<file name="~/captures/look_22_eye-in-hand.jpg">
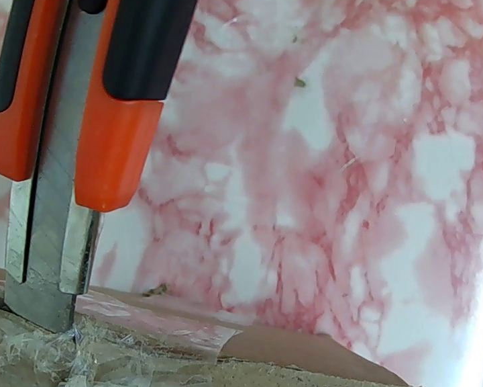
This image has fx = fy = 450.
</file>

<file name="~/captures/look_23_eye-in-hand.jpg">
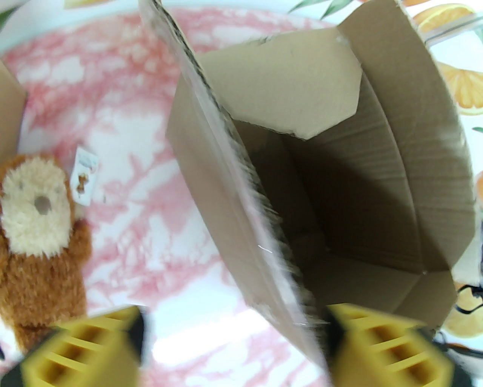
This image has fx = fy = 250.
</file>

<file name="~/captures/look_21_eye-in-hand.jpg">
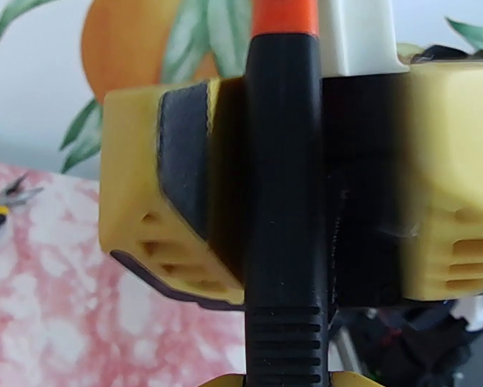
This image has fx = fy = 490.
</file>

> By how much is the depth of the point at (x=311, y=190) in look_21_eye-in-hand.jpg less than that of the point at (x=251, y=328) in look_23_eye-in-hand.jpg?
21.7 centimetres
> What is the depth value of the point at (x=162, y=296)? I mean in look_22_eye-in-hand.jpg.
around 23.9 centimetres
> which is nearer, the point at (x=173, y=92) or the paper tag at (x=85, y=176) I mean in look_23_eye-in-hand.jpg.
the paper tag at (x=85, y=176)
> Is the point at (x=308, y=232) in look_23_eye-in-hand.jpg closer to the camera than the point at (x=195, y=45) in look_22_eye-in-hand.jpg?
no
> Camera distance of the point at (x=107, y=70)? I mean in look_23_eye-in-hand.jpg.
around 24.6 centimetres
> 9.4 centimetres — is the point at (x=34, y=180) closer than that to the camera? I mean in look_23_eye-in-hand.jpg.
no
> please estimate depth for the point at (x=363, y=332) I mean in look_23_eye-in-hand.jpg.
around 6.5 centimetres
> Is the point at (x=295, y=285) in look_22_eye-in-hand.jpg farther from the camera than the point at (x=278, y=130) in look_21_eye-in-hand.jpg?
yes
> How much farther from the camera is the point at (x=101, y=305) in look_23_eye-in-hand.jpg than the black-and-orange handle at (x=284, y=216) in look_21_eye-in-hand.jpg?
15.5 centimetres
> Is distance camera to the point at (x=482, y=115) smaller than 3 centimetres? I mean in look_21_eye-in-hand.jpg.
no
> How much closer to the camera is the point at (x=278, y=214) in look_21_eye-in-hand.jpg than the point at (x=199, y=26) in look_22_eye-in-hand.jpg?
20.3 centimetres
